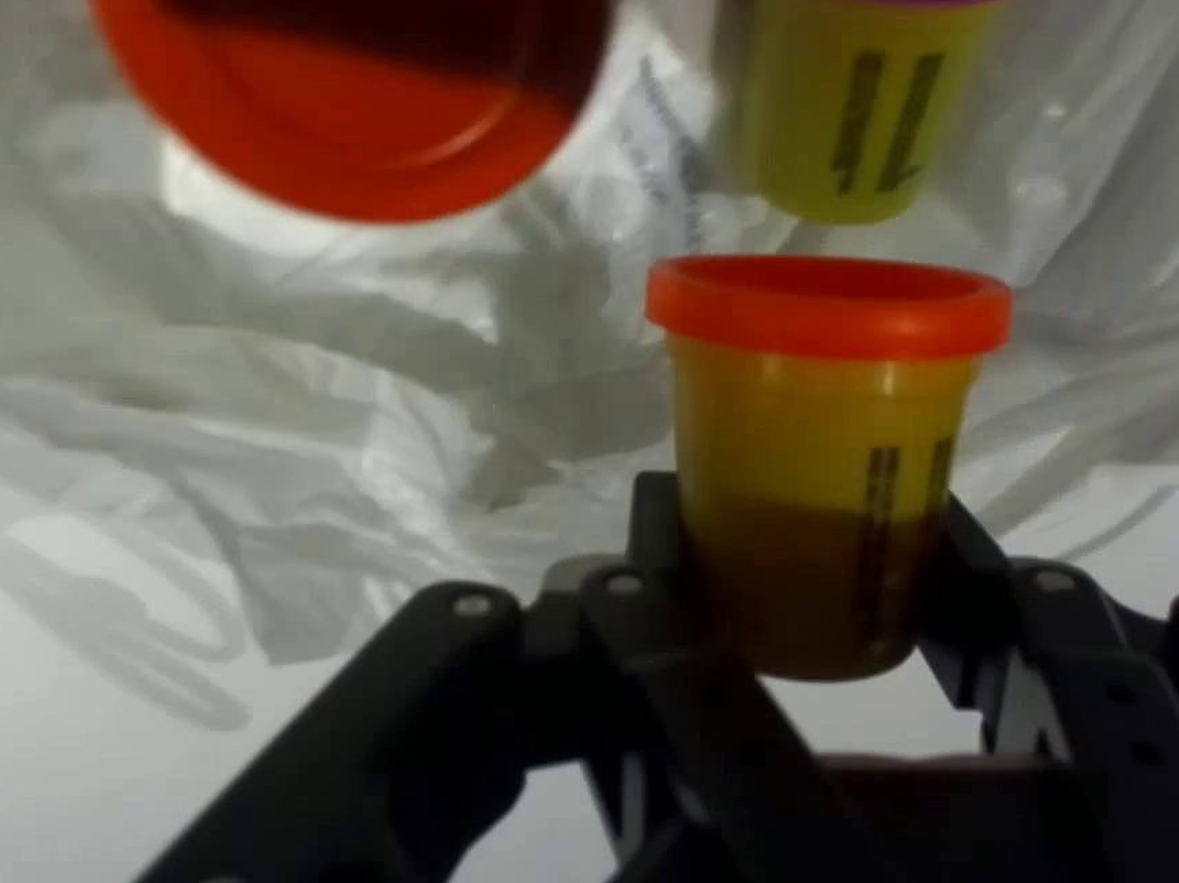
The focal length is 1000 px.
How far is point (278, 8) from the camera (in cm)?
7.8
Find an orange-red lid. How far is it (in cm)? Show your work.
Location: (829, 328)
Endpoints: (648, 297), (1010, 319)
Size in the image = √((1010 - 648)² + (319 - 297)²) = 363 px
Real size ≈ 4.5 cm
Distance = focal length × real size / size in the image = 1000 × 4.5 / 363 = 12.4 cm
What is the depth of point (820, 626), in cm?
13.5
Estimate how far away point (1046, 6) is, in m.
0.185
